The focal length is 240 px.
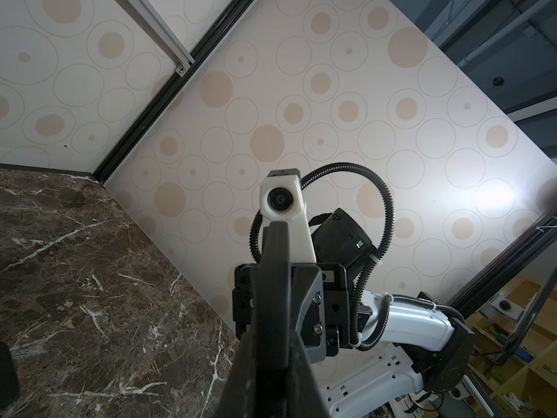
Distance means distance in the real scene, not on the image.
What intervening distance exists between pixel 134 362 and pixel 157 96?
0.65 metres

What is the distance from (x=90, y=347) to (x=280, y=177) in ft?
1.33

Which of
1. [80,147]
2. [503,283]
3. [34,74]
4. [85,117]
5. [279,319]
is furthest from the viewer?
[503,283]

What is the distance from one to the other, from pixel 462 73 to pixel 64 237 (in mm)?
1040

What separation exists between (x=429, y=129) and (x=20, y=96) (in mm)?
958

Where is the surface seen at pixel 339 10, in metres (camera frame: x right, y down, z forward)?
(0.174, -0.529, 0.691)

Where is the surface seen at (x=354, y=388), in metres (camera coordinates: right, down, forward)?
(0.131, 0.290, 0.423)

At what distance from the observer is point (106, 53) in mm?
512

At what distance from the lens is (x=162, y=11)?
540mm

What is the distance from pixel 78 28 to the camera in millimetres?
438

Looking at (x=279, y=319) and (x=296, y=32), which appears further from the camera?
(x=296, y=32)

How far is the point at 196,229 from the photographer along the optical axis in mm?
753

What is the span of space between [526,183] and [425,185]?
0.26 meters

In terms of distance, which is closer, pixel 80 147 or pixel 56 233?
pixel 56 233

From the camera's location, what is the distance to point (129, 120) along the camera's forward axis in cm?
69.5

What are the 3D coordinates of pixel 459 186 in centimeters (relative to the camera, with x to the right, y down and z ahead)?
(50.6, -5.9, 69.7)

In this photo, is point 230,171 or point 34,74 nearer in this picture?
point 34,74

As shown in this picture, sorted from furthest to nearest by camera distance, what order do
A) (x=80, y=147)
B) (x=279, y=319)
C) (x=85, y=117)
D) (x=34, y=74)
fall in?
1. (x=80, y=147)
2. (x=85, y=117)
3. (x=34, y=74)
4. (x=279, y=319)

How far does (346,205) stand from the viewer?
723 mm

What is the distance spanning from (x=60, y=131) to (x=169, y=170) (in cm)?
26.9

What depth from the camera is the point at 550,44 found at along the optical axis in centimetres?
222.6

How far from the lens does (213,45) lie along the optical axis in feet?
2.30

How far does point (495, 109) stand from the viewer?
2.230 feet
